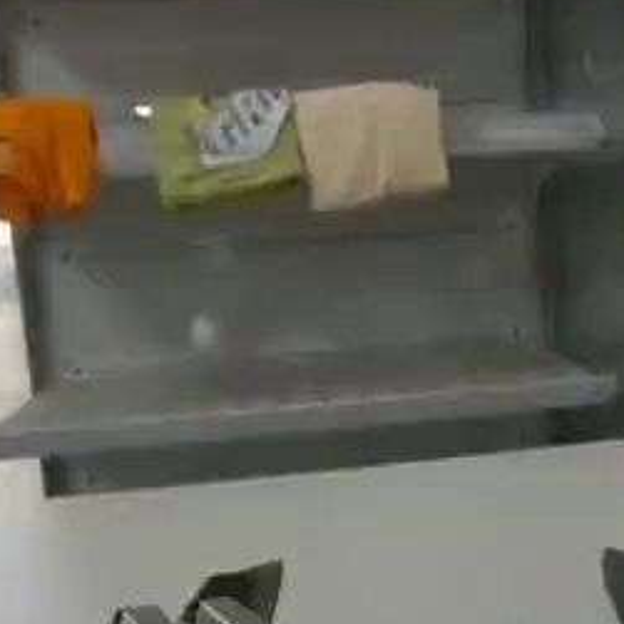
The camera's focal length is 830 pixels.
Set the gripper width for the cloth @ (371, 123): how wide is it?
186 millimetres

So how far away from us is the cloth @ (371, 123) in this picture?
1095 millimetres

